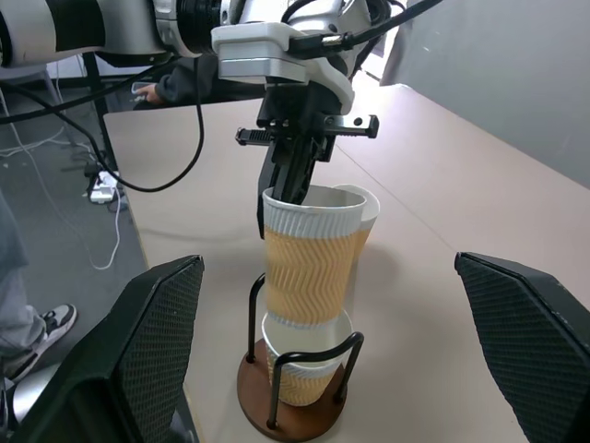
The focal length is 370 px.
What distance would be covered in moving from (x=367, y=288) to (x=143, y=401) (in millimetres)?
403

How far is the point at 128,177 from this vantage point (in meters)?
0.554

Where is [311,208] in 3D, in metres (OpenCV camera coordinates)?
(0.011, -0.009, 0.216)

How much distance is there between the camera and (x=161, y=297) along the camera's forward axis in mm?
75

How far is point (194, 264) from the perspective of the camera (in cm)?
9.6

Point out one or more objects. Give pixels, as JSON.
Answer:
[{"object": "wire cup holder", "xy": [287, 416]}]

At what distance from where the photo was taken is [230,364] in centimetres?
35.7

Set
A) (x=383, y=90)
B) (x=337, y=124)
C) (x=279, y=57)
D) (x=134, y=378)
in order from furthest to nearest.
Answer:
(x=383, y=90) > (x=337, y=124) > (x=279, y=57) > (x=134, y=378)

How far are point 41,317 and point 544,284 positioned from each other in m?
1.375

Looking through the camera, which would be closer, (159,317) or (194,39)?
(159,317)

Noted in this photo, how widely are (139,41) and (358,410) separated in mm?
375

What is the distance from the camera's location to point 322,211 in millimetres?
216

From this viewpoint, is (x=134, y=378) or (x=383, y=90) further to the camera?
(x=383, y=90)

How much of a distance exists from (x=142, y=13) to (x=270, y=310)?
25.7 centimetres

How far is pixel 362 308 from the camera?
16.61 inches

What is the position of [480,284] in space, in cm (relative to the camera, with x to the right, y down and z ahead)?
(4.7, 1.5, 9.1)

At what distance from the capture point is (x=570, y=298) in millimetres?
70

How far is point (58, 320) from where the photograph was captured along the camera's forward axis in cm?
115.1
